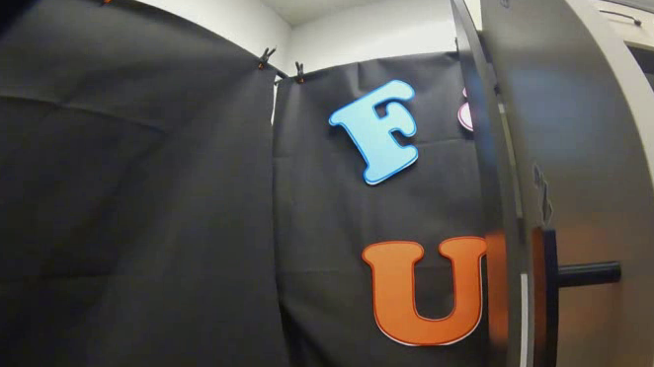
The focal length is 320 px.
Question: How far off is the spot at [382, 307] from whoever took this picture? Round it. Reply in plain English.
Answer: In this image, the depth of the spot at [382, 307] is roughly 0.74 m.

Question: Judge whether the spot at [434, 320] lies more than 0.3 m away from the camera.
Answer: Yes.

Question: how far away is the spot at [258, 116] from the camera in this shot
Round it. Reply in plain English.
Answer: Seen from the camera, the spot at [258, 116] lies at a depth of 0.92 m.

Question: Say the depth of the spot at [264, 350]. Round it. Reply in plain English.
Answer: The spot at [264, 350] lies at roughly 0.68 m from the camera.

Question: Range to the spot at [225, 242]? Round it. Reply in plain English.
Answer: The spot at [225, 242] has a depth from the camera of 0.72 m.

Question: Let me know the depth of the spot at [175, 199]. Round it. Reply in plain English.
Answer: The distance from the camera to the spot at [175, 199] is 0.65 m.

Question: Check whether the distance from the camera to the spot at [227, 301] exceeds 1 m.
Answer: No.

